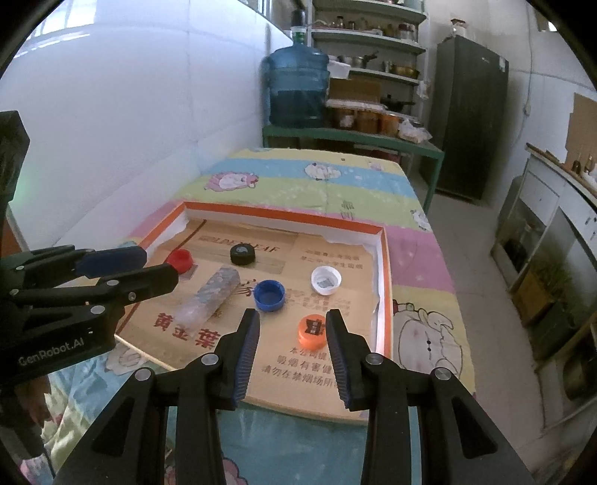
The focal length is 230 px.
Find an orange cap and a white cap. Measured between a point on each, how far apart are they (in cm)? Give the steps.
Orange cap: at (313, 329), depth ≈ 19.0 cm
White cap: at (326, 280), depth ≈ 23.6 cm
Gap in the image plane ≈ 4.1 cm
Depth gap = 23.6 - 19.0 = 4.6 cm
Straight-line distance = sqrt(gap in the image plane^2 + depth gap^2) = sqrt(4.1^2 + 4.6^2) = 6.2 cm
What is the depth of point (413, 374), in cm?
7.0
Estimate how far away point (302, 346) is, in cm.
19.1
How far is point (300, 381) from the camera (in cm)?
16.7
